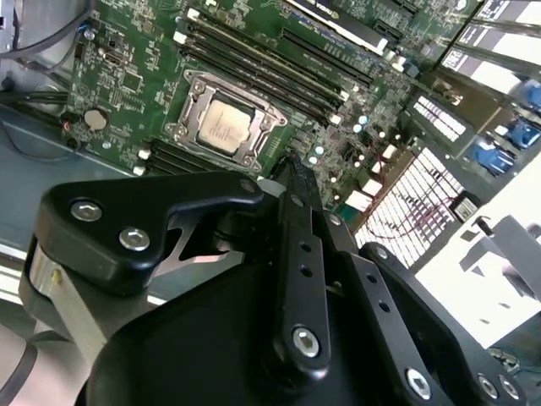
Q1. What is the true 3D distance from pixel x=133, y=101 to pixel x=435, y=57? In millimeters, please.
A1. 277 millimetres

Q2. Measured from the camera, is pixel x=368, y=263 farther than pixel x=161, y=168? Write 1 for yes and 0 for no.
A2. 0

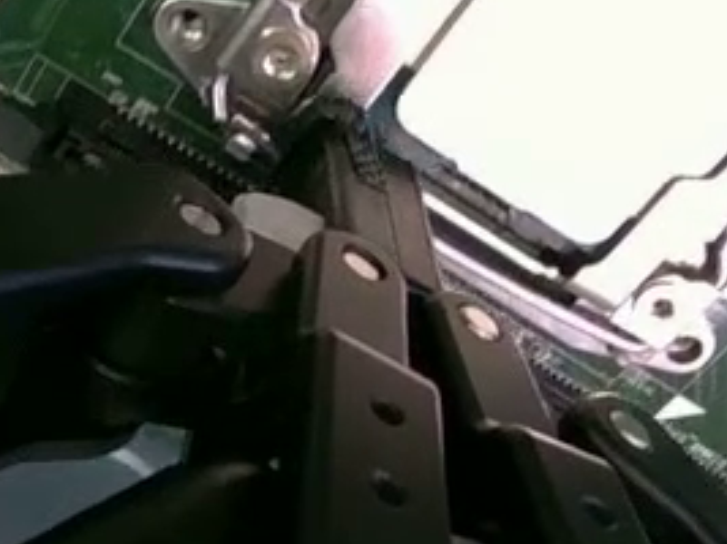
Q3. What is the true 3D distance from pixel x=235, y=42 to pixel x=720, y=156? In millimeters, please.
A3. 70 millimetres

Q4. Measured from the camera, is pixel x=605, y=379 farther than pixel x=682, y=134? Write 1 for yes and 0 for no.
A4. 1

